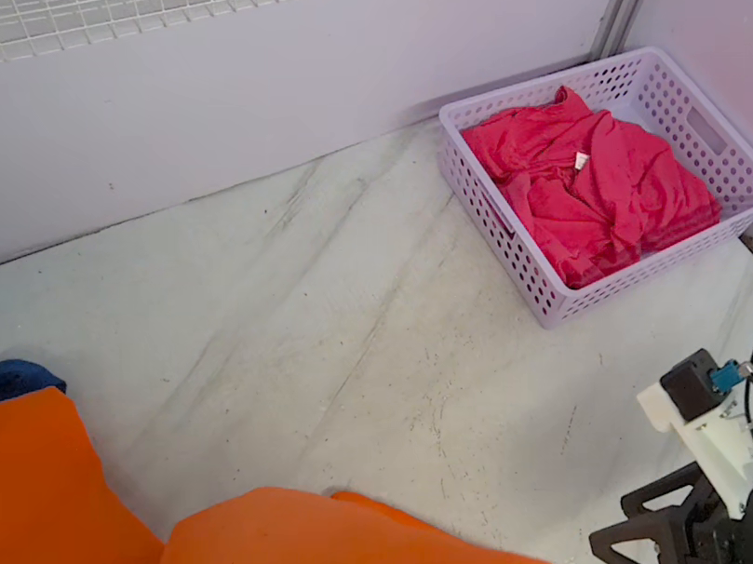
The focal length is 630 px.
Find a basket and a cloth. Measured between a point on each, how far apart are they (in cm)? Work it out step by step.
Basket: at (635, 82), depth ≈ 84.1 cm
Cloth: at (598, 186), depth ≈ 72.6 cm
Difference in the image plane ≈ 17.3 cm
Depth difference = 84.1 - 72.6 = 11.5 cm
Straight-line distance = sqrt(difference in the image plane^2 + depth difference^2) = sqrt(17.3^2 + 11.5^2) = 20.8 cm
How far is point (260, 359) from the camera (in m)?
0.598
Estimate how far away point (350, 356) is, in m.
0.617
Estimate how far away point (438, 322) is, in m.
0.654
